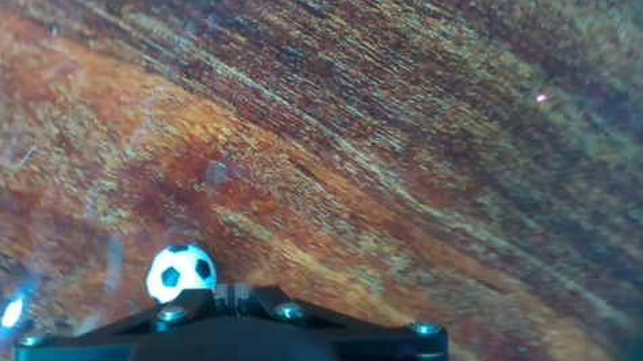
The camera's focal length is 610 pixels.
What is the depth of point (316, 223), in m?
0.336
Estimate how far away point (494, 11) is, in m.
0.319
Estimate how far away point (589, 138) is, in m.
0.334
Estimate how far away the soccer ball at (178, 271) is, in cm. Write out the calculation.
Real size ≈ 3.4 cm
Opposite edges: (146, 280), (212, 262)
Size in pixels = √((212 − 146)² + (280 − 262)²) = 68 px
Distance from the camera = focal length × real size ÷ size in pixels = 610 × 3.4 ÷ 68 = 30.5 cm
